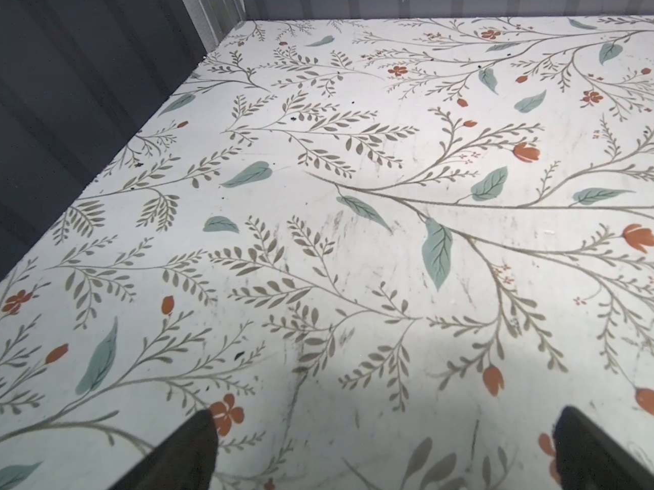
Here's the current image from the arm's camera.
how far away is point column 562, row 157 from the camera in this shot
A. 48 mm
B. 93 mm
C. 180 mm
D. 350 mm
C
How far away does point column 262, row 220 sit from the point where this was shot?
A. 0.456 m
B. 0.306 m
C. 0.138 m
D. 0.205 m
D
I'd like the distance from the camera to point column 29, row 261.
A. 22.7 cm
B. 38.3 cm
A
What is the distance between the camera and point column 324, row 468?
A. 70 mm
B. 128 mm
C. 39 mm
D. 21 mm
B
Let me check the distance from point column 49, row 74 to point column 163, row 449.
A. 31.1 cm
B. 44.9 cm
A
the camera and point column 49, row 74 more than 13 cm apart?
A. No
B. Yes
B
